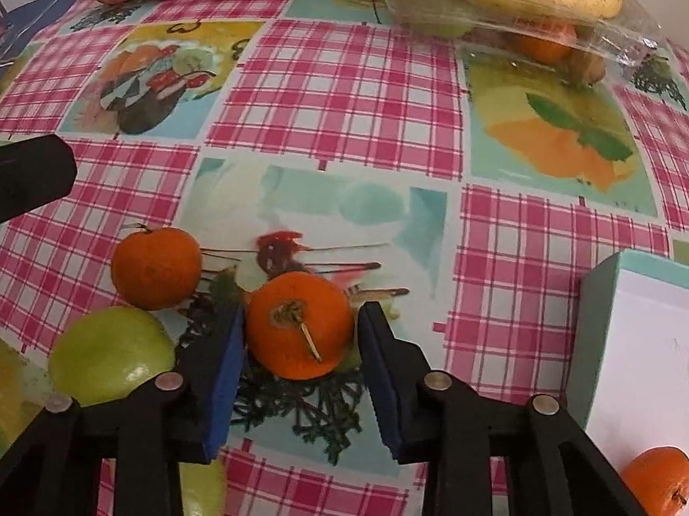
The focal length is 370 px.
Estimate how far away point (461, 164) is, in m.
0.153
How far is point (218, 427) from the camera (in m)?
0.071
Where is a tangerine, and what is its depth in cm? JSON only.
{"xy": [298, 318], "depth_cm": 10.4}
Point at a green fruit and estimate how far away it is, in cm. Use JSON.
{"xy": [113, 348], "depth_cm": 10.6}
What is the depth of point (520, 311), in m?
0.124
